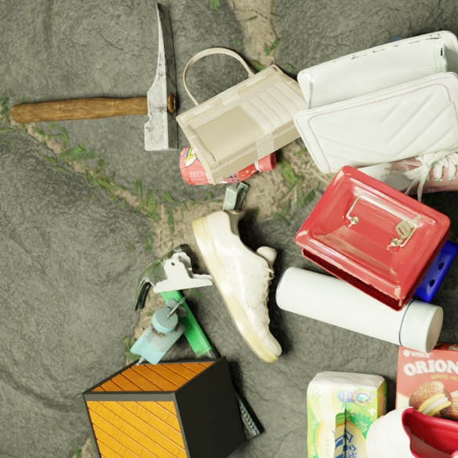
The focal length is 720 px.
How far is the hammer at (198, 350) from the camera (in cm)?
113.2
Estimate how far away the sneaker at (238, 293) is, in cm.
106.7
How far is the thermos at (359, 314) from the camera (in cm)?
99.6
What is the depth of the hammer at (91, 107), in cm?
114.2
